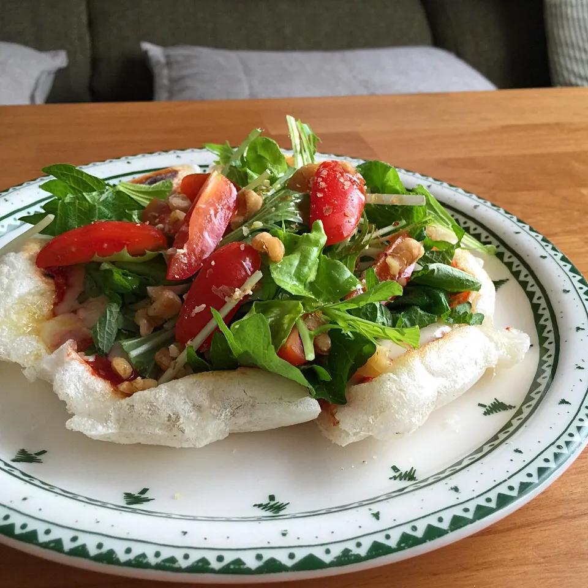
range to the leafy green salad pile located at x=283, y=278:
31.2 cm
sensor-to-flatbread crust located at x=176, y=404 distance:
30.0 cm
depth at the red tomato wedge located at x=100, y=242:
33.7 cm
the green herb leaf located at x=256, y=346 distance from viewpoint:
29.8 cm
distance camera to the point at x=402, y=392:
30.5 cm
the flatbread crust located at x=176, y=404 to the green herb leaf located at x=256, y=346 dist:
3.2 cm
